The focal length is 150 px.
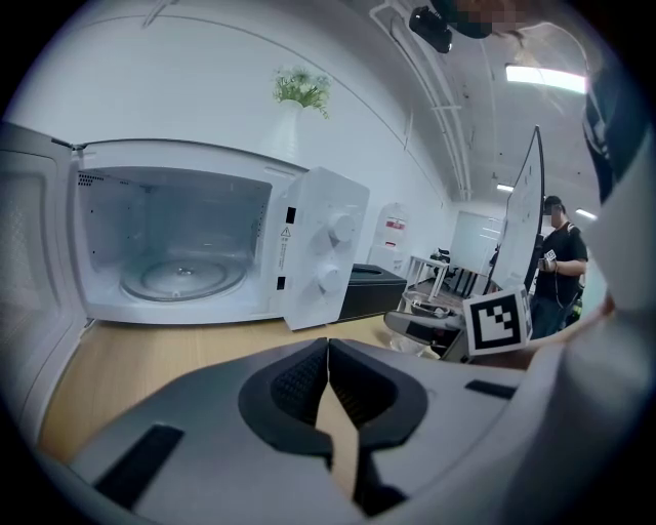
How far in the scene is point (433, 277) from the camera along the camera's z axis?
4078mm

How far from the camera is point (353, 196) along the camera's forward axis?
216 millimetres

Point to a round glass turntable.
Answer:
(183, 277)

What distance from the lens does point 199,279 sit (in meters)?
0.246

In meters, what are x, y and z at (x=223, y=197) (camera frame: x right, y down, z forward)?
(-0.274, -0.175, 0.353)

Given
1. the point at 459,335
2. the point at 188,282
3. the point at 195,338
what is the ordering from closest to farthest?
the point at 459,335, the point at 195,338, the point at 188,282

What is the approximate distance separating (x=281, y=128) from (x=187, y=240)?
375mm

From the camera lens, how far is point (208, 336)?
0.188 m

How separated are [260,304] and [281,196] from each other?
0.543 feet

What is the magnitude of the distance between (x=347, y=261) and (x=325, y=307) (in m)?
0.085

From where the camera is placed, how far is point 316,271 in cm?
22.3

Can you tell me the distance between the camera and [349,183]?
0.674 ft

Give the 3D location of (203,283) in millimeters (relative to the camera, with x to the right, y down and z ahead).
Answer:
(-224, 38, 238)

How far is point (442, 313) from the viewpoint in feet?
0.712

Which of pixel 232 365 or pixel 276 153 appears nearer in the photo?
pixel 232 365

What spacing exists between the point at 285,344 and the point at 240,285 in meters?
0.135

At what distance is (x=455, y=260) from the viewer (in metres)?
3.756
